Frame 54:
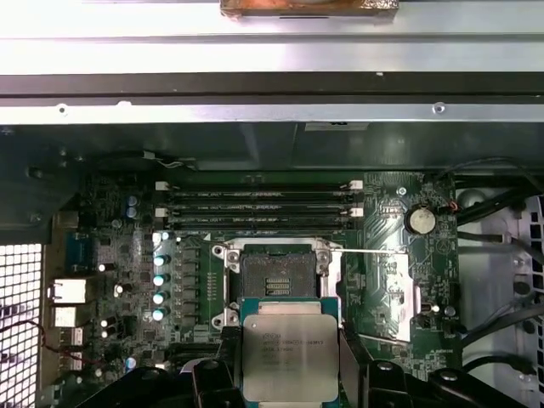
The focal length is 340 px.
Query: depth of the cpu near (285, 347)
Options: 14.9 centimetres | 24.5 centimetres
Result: 14.9 centimetres
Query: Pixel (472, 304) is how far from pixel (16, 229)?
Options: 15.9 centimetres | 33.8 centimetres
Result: 33.8 centimetres
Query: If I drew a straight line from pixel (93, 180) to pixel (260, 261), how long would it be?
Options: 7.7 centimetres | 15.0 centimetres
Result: 15.0 centimetres
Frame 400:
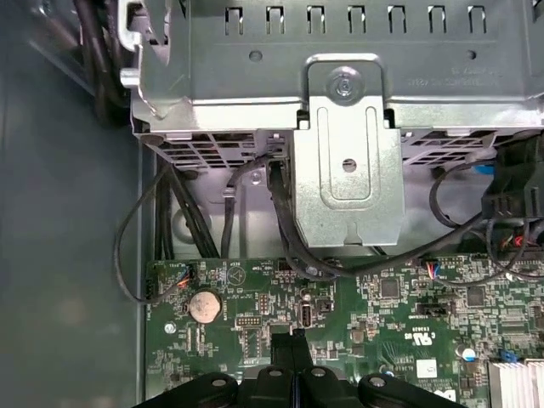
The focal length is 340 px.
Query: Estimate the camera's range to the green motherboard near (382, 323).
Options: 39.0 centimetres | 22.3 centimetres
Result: 22.3 centimetres
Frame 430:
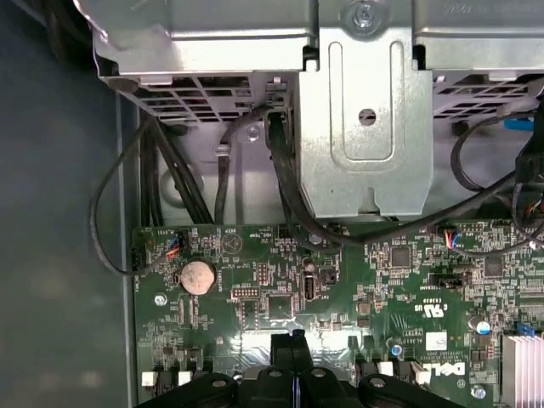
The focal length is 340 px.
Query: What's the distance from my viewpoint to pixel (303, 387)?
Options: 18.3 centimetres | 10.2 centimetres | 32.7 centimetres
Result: 10.2 centimetres
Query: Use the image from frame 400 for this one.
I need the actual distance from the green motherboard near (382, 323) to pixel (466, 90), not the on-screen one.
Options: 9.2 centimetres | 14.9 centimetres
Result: 14.9 centimetres
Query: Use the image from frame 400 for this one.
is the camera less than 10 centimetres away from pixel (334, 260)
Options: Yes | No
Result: No
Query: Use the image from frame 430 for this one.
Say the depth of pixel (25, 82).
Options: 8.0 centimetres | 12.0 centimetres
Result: 12.0 centimetres
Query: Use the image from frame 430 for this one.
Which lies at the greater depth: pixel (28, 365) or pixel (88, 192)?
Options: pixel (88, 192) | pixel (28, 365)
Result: pixel (88, 192)
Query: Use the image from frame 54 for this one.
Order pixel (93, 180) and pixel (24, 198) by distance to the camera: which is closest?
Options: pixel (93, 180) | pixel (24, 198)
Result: pixel (24, 198)
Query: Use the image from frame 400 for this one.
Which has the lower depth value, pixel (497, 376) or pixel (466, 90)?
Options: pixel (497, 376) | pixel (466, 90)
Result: pixel (466, 90)
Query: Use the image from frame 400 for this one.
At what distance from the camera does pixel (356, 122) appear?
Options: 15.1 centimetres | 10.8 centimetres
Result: 15.1 centimetres
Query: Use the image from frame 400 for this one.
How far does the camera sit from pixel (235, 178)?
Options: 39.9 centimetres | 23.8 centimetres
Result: 23.8 centimetres
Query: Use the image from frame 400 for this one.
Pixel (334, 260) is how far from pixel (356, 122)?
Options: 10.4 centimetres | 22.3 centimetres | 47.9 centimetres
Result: 10.4 centimetres
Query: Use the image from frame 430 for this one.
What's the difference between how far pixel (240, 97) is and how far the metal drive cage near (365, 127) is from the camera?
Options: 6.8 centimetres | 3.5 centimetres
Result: 3.5 centimetres
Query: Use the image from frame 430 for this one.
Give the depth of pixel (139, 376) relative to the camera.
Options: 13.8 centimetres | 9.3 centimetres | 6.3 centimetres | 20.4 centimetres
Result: 20.4 centimetres
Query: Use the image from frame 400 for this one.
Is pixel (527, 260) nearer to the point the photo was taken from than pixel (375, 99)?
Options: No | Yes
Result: No
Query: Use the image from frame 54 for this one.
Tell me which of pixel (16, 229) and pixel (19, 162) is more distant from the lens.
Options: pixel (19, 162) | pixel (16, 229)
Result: pixel (16, 229)
